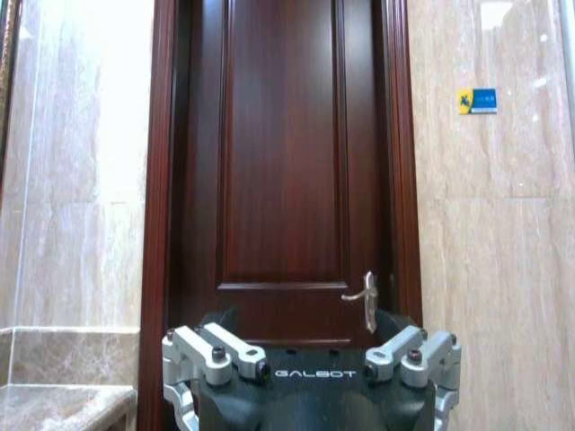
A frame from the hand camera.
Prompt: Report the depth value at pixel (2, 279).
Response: Somewhere near 87.5 centimetres.

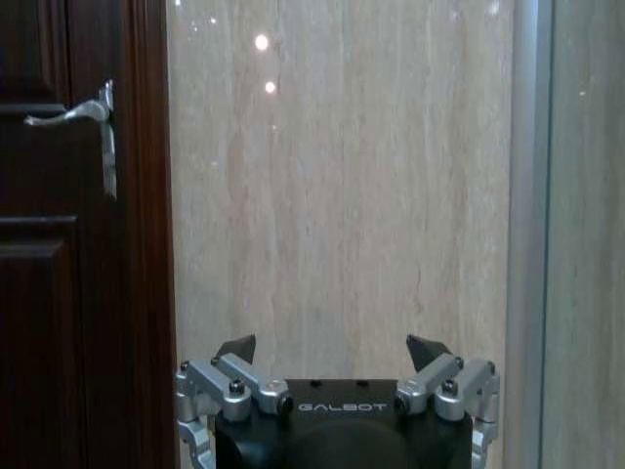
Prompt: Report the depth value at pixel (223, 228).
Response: Somewhere near 45.5 centimetres.

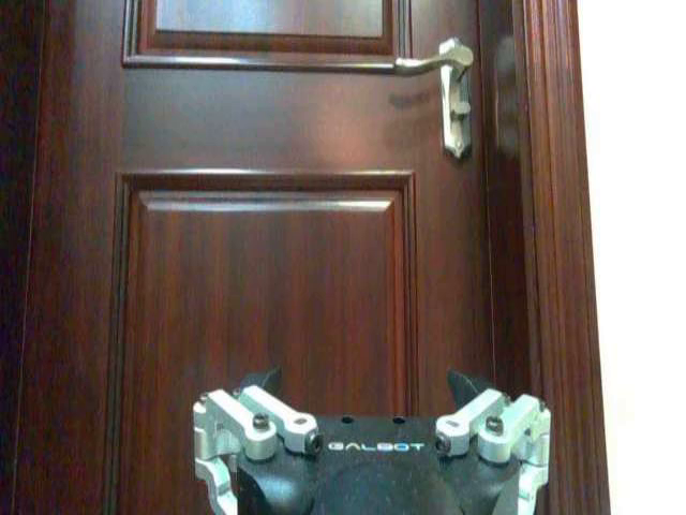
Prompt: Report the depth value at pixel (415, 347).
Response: Somewhere near 53.4 centimetres.

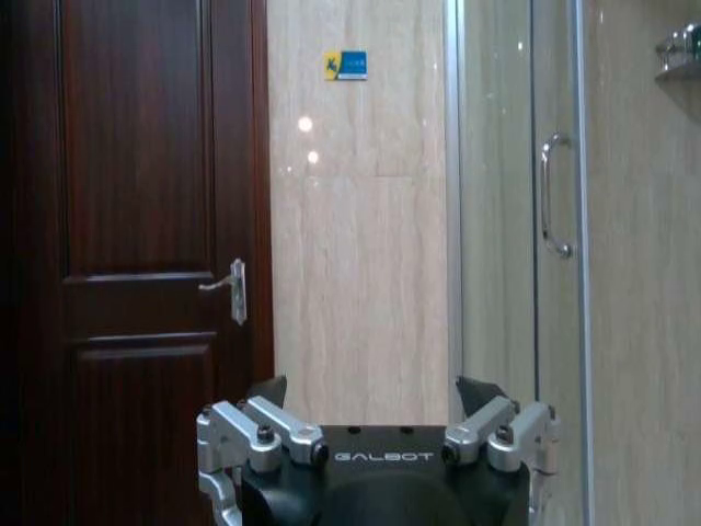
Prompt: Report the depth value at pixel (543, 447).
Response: Somewhere near 16.1 centimetres.

